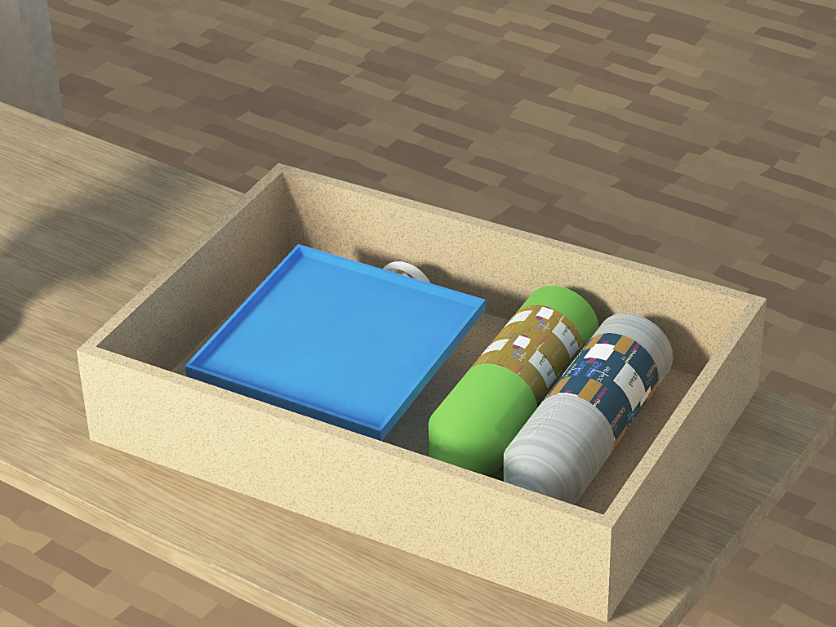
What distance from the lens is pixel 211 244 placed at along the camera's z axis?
7.582 feet

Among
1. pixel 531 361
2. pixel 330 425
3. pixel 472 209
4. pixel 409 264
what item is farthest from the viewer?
pixel 472 209

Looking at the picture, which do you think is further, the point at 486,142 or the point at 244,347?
the point at 486,142

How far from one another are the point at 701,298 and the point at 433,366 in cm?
29.8

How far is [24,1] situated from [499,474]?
2.23 metres

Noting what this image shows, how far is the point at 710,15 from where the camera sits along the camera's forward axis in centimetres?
478.2

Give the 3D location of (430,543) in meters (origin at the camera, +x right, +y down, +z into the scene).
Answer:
(0.012, 0.225, 2.046)

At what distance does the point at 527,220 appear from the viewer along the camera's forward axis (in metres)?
4.12

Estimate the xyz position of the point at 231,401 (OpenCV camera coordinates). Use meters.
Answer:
(-0.185, 0.087, 2.076)

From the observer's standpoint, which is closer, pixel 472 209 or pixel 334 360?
pixel 334 360

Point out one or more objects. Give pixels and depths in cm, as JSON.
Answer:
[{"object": "tray", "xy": [337, 340], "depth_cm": 222.8}]

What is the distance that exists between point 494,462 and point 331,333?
9.74 inches

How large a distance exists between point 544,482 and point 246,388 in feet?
1.10

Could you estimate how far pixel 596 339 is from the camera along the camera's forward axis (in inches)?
86.79

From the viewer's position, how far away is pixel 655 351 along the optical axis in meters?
2.20

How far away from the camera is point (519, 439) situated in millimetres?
2076

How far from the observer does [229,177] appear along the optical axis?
427.4cm

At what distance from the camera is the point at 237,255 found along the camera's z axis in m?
2.37
